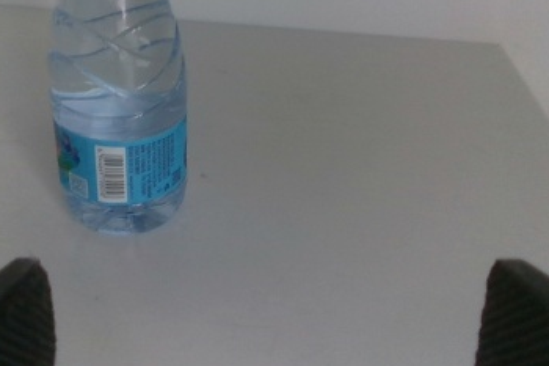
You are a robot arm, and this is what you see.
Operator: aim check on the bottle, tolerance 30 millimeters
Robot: No.
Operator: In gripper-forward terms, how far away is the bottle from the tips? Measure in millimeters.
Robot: It's 210 millimeters.
